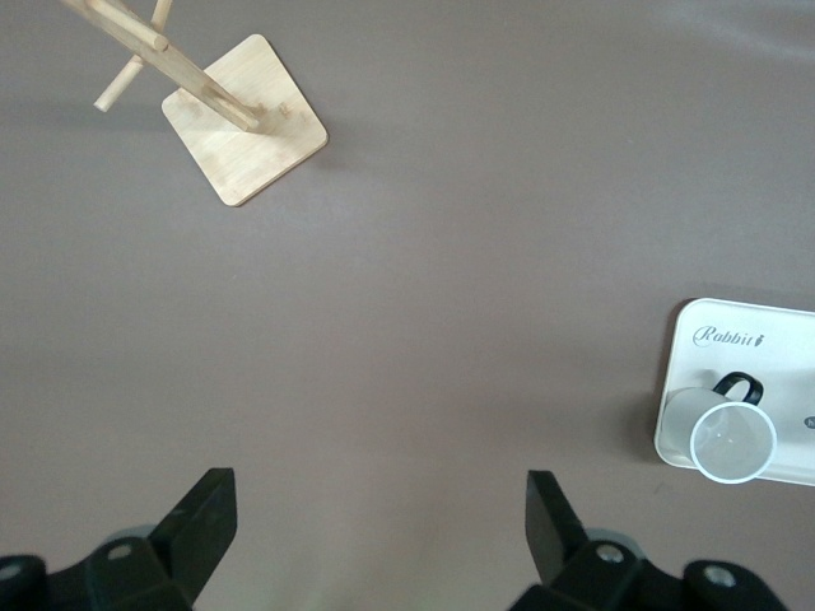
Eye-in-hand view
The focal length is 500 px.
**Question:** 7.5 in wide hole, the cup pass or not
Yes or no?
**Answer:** yes

